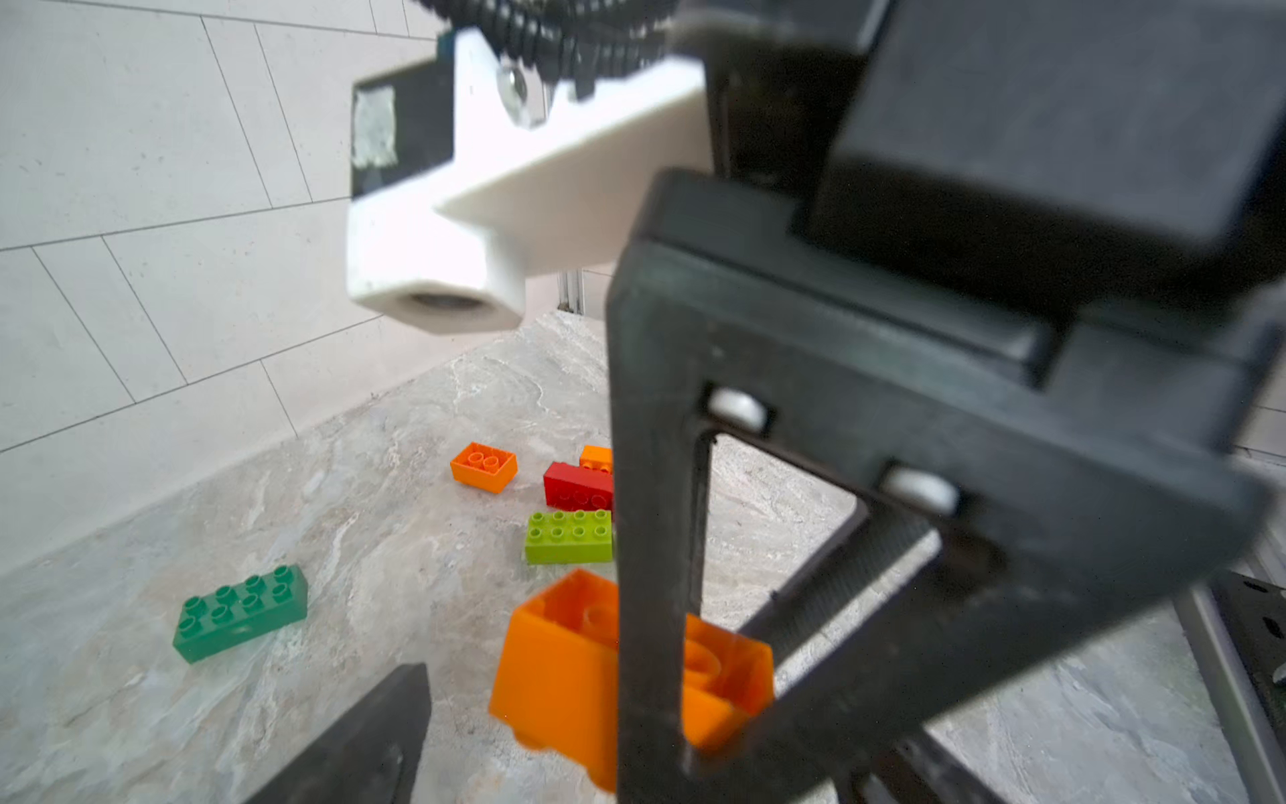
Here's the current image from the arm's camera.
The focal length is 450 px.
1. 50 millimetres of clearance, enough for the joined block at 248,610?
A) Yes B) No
A
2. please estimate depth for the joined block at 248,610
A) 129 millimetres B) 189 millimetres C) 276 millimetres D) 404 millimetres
C
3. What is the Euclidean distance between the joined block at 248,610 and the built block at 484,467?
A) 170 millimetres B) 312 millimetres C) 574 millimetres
A
